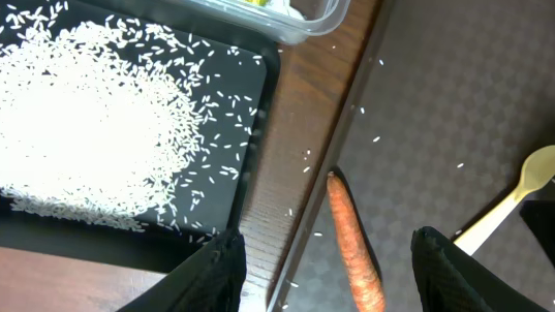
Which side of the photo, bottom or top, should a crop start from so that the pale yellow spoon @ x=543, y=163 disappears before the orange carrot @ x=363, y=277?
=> Top.
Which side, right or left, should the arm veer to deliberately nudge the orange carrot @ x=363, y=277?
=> Right.
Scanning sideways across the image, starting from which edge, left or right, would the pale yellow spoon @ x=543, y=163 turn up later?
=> Left.
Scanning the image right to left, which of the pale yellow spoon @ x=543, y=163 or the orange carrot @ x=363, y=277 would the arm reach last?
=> The orange carrot.
